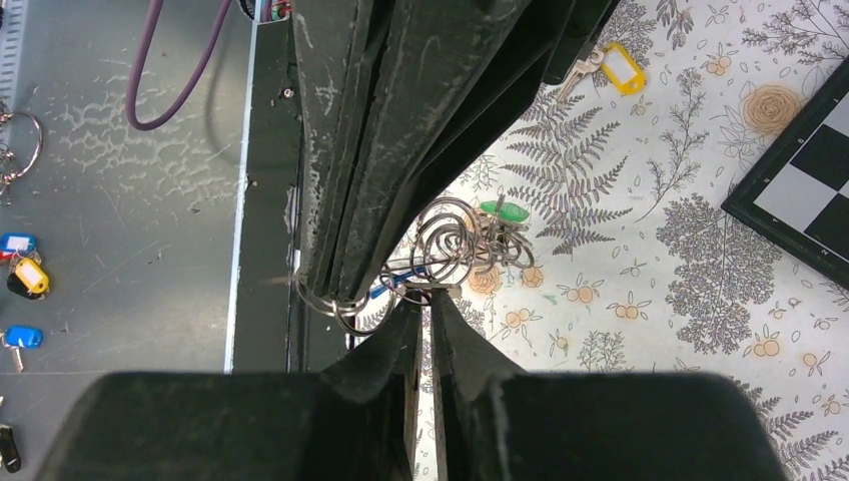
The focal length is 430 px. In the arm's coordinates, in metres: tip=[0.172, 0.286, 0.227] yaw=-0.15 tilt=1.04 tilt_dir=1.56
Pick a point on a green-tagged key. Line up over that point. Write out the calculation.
Green-tagged key: at (514, 214)
Spot straight below the gripper: (426, 298)
Gap right in the picture ≈ 0.019 m
Gap up in the picture ≈ 0.075 m
Picture right, in the arm's axes = (cos(yaw), sin(yaw)) = (cos(-0.15), sin(-0.15)) = (0.989, -0.149)
Picture up, in the arm's axes = (-sin(yaw), cos(yaw)) = (0.149, 0.989)
Move = gap right × picture right + gap up × picture up = 0.019 × (0.989, -0.149) + 0.075 × (0.149, 0.989) = (0.030, 0.071) m
Target = tip + move = (0.172, 0.286) + (0.030, 0.071) = (0.202, 0.357) m
Length of the move = √(0.030² + 0.071²) = 0.077 m
Lined up before the move (within 0.02 m)? 0.077 ≥ 0.02, so no
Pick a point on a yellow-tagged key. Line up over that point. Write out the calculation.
Yellow-tagged key: at (620, 67)
Spot straight below the gripper: (426, 298)
Gap right in the picture ≈ 0.111 m
Gap up in the picture ≈ 0.192 m
Picture right, in the arm's axes = (cos(yaw), sin(yaw)) = (cos(-0.15), sin(-0.15)) = (0.989, -0.149)
Picture up, in the arm's axes = (-sin(yaw), cos(yaw)) = (0.149, 0.989)
Move = gap right × picture right + gap up × picture up = 0.111 × (0.989, -0.149) + 0.192 × (0.149, 0.989) = (0.138, 0.173) m
Target = tip + move = (0.172, 0.286) + (0.138, 0.173) = (0.310, 0.459) m
Length of the move = √(0.138² + 0.173²) = 0.221 m
Lined up before the move (within 0.02 m)? 0.221 ≥ 0.02, so no
